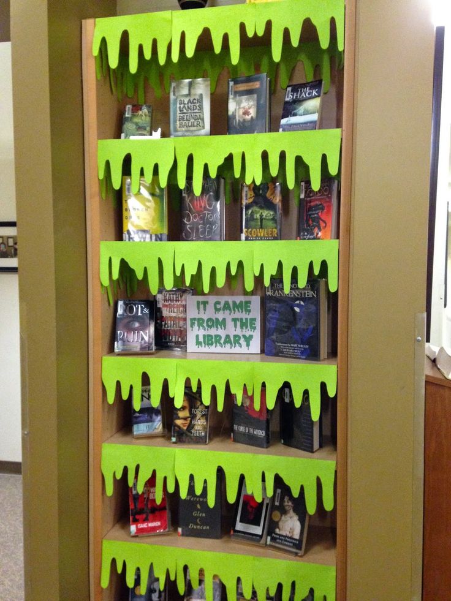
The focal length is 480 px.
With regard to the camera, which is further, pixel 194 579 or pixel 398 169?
pixel 194 579

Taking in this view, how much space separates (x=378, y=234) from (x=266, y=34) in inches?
28.9

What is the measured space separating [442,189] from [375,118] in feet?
1.73

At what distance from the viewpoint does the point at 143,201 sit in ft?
5.16

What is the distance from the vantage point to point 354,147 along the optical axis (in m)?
1.29

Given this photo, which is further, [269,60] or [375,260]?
[269,60]

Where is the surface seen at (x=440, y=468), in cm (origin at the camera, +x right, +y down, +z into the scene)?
(62, 48, 137)

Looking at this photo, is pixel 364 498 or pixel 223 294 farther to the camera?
pixel 223 294

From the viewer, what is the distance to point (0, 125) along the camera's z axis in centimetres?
288

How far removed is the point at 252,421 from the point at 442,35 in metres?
1.44

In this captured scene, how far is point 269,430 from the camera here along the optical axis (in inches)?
59.7

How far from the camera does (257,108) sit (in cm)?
148

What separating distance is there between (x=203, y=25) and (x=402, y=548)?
1.59 m

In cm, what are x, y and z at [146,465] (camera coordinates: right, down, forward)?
(-25, 53, 153)

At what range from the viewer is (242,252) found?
1.43 meters

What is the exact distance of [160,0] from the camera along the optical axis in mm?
1711

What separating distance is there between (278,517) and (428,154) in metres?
1.17

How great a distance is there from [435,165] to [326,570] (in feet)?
4.40

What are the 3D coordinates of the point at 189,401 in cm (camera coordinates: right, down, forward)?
(-12, 34, 160)

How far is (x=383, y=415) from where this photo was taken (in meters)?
1.31

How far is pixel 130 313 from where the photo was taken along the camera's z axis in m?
1.59
